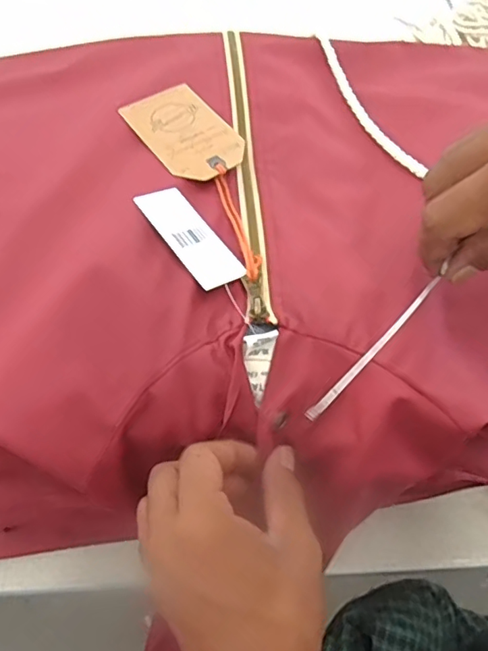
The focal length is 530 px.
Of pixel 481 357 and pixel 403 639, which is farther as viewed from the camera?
pixel 403 639

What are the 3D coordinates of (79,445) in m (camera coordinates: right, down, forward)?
(-0.089, 0.065, 0.288)

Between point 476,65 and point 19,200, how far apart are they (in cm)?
39.2

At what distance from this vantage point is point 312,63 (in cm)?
44.8

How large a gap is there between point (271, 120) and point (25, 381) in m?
0.26

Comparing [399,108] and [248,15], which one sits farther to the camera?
[248,15]

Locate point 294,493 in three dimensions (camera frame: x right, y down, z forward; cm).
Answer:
(2.7, 9.0, 28.4)

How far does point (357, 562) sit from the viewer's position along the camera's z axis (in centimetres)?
52.9

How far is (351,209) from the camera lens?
1.189ft

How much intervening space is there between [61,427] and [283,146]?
250 millimetres

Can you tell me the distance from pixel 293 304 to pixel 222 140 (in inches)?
5.52

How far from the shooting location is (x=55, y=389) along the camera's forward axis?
0.28m

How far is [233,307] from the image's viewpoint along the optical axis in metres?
0.31

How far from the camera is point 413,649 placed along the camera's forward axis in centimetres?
37.3

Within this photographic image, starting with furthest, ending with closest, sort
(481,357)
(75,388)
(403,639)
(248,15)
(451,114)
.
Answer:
1. (248,15)
2. (451,114)
3. (403,639)
4. (481,357)
5. (75,388)

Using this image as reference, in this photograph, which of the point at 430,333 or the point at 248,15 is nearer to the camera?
the point at 430,333

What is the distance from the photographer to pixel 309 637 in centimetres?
23.2

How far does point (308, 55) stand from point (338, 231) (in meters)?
0.20

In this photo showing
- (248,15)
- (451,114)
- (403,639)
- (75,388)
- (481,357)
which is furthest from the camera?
(248,15)

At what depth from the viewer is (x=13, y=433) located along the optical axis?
0.27 metres

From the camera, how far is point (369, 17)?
41.52 inches

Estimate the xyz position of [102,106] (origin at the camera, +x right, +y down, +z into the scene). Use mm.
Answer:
(-105, -163, 398)

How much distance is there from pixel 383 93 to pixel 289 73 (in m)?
0.08
